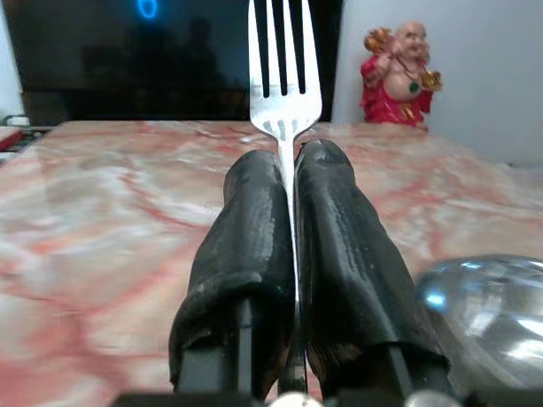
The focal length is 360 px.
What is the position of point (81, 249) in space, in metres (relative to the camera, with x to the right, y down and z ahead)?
(-0.186, 0.045, 0.350)

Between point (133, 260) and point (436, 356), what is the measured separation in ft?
1.04

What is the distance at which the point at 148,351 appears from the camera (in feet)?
0.80

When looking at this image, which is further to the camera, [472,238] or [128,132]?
[128,132]

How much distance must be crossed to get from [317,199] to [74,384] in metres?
0.22

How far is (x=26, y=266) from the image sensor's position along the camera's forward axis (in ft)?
1.06

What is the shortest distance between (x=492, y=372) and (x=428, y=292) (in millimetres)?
70

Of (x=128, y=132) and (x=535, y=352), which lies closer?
(x=535, y=352)

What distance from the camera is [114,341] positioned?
250 mm

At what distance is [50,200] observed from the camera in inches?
17.64

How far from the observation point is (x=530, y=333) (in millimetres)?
244

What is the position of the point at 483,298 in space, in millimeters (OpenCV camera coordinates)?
(146, 65, 246)

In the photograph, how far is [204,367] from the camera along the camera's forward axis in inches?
2.65

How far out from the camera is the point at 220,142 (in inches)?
29.64

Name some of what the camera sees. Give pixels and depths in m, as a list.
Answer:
- fork (285, 111): 0.116 m

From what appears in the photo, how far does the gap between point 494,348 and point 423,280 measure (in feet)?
0.20

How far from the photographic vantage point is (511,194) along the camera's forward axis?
561mm

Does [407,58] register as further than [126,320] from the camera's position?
Yes
